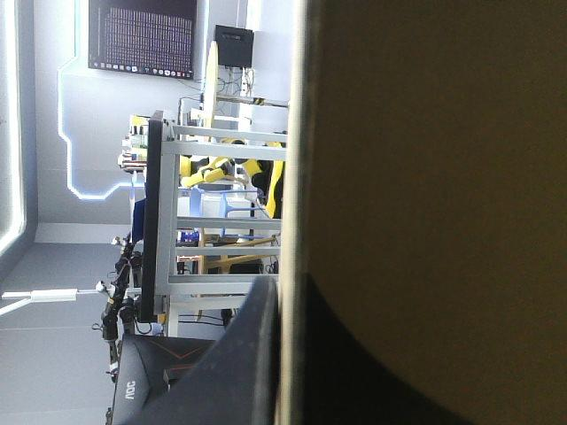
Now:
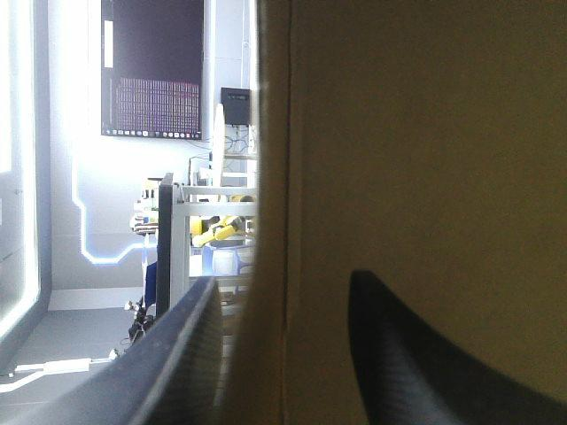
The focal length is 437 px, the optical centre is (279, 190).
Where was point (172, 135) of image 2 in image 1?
[162, 72]
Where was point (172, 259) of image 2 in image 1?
[160, 197]
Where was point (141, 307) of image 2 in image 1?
[128, 243]
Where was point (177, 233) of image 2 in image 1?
[166, 171]
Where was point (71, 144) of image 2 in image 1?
[57, 75]
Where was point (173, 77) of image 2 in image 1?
[165, 10]
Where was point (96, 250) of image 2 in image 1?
[82, 185]
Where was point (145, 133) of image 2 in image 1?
[134, 68]
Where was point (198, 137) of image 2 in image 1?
[190, 77]
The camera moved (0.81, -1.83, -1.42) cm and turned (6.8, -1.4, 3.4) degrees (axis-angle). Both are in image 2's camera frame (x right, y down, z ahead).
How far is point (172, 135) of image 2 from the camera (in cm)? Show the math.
In image 1: (162, 72)
Lens distortion: small
Corrected for the turn = (162, 72) rotated by (-6.8, 1.4, -3.4) degrees = (171, 133)
Shift in y = 133 - 135 = -2 px, too small to triangulate
Depth by eye ≈ 627.2 cm
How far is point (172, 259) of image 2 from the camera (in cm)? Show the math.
In image 1: (160, 197)
Lens distortion: small
Corrected for the turn = (160, 197) rotated by (-6.8, 1.4, -3.4) degrees = (172, 256)
Shift in y = 256 - 259 = -3 px, too small to triangulate
Depth by eye ≈ 185.8 cm
